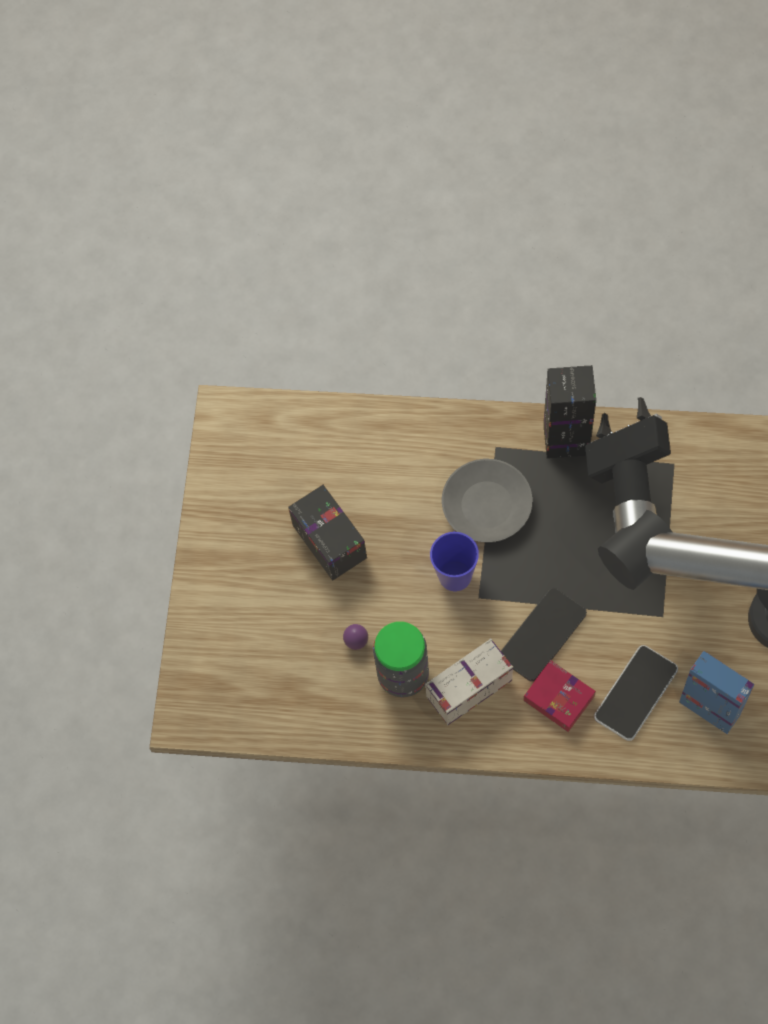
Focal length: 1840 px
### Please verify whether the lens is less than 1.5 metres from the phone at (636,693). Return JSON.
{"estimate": false}

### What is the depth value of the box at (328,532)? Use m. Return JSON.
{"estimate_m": 3.06}

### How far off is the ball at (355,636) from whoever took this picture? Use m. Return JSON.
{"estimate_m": 3.04}

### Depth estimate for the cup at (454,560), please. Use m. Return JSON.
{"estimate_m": 3.12}

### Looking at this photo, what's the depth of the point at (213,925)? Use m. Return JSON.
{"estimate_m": 3.74}

